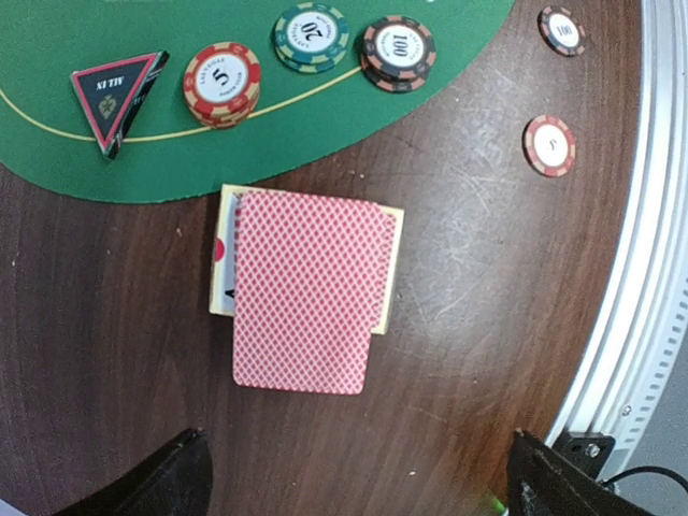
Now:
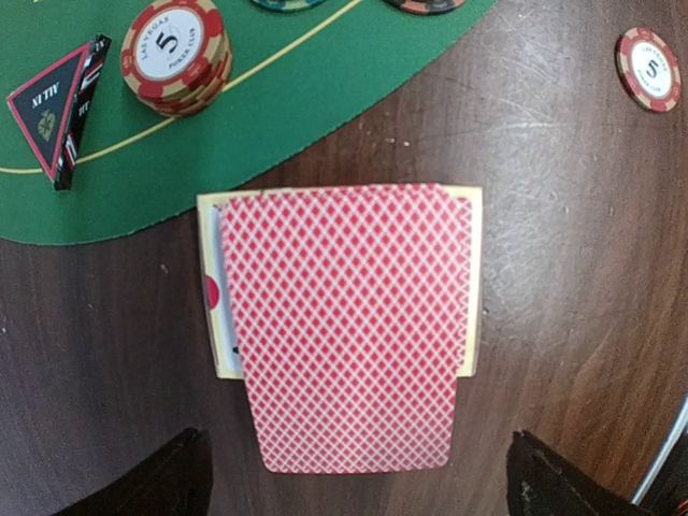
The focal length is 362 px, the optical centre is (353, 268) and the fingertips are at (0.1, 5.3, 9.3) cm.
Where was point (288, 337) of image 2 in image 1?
[265, 287]
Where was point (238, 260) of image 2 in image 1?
[247, 229]
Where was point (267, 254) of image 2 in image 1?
[267, 228]
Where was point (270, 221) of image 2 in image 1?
[273, 208]
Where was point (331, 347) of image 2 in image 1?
[291, 297]
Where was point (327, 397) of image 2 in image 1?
[282, 331]
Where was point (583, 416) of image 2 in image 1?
[471, 393]
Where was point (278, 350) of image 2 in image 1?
[257, 295]
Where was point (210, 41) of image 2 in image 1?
[251, 85]
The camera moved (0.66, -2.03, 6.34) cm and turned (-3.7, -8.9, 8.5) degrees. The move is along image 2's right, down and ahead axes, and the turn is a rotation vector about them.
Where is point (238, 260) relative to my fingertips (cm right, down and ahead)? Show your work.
Same point in image 1: (247, 229)
Lens distortion: small
Without the rotation = (247, 229) rotated by (3.7, 8.9, -8.5) degrees = (299, 219)
Disparity in x = 299 - 238 = 61 px
Pixels from centre = 299 - 353 = -54 px
Depth = (focal length × move right - pixels from centre × move ahead) / disparity = (362 × 0.66 - (-54) × 6.34) / 61 = (238.92 - (-342.36)) / 61 = 581.28 / 61 = 9.5 cm
Right of the camera = (x - centre x) × depth / focal length = (238 - 353) × 9.5 / 362 = -3.0 cm
Down from the camera = (y - centre y) × depth / focal length = (260 - 268) × 9.5 / 362 = -0.2 cm
From the fingertips = (right, down, depth) - fingertips = (-3.0, -0.2, 9.5) - (0.1, 5.3, 9.3) = (-3.1, -5.5, 0.2) cm
Between the fingers? no
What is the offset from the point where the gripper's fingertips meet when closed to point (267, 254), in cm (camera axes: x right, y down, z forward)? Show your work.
Same point in image 1: (267, 228)
Lens distortion: small
Without the rotation = (267, 228) rotated by (3.7, 8.9, -8.5) degrees = (318, 214)
Disparity in x = 318 - 267 = 51 px
Pixels from centre = 318 - 353 = -35 px
Depth = (focal length × move right - pixels from centre × move ahead) / disparity = (362 × 0.66 - (-35) × 6.34) / 51 = (238.92 - (-221.9)) / 51 = 460.82 / 51 = 9.0 cm
Right of the camera = (x - centre x) × depth / focal length = (267 - 353) × 9.0 / 362 = -2.1 cm
Down from the camera = (y - centre y) × depth / focal length = (254 - 268) × 9.0 / 362 = -0.3 cm
From the fingertips = (right, down, depth) - fingertips = (-2.1, -0.3, 9.0) - (0.1, 5.3, 9.3) = (-2.2, -5.6, -0.3) cm
Between the fingers? no
